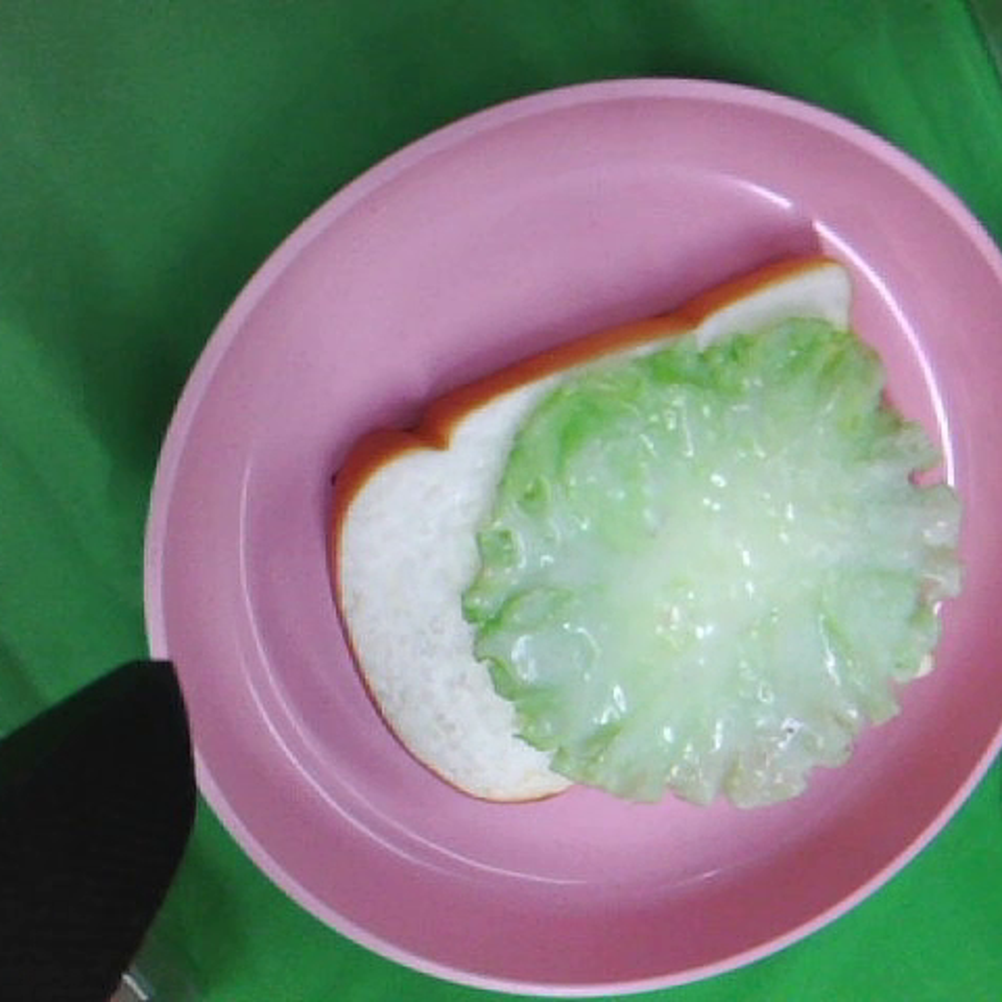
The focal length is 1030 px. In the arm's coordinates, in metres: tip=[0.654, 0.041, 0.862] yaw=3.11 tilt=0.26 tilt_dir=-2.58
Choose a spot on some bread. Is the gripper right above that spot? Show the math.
Bread: at (406, 606)
Spot straight below the gripper: (483, 495)
Offset right in the picture ~ -0.016 m
Offset up in the picture ~ -0.025 m
Picture right, in the arm's axes = (cos(yaw), sin(yaw)) = (cos(3.11), sin(3.11)) = (-1.000, 0.032)
Picture up, in the arm's axes = (-sin(yaw), cos(yaw)) = (-0.032, -1.000)
Move = offset right * picture right + offset up * picture up = -0.016 * (-1.000, 0.032) + (-0.025) * (-0.032, -1.000) = (0.017, 0.024) m
Target = tip + move = (0.654, 0.041) + (0.017, 0.024) = (0.671, 0.065) m
Length of the move = sqrt(0.017**2 + 0.024**2) = 0.029 m
Lined up (within 0.02 m)? 0.029 >= 0.02, so no
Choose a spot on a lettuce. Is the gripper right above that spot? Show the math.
Lettuce: at (717, 564)
Spot straight below the gripper: (483, 495)
Offset right in the picture ~ 0.054 m
Offset up in the picture ~ -0.017 m
Picture right, in the arm's axes = (cos(yaw), sin(yaw)) = (cos(3.11), sin(3.11)) = (-1.000, 0.032)
Picture up, in the arm's axes = (-sin(yaw), cos(yaw)) = (-0.032, -1.000)
Move = offset right * picture right + offset up * picture up = 0.054 * (-1.000, 0.032) + (-0.017) * (-0.032, -1.000) = (-0.053, 0.019) m
Target = tip + move = (0.654, 0.041) + (-0.053, 0.019) = (0.601, 0.060) m
Length of the move = sqrt((-0.053)**2 + 0.019**2) = 0.056 m
Lined up (within 0.02 m)? 0.056 >= 0.02, so no
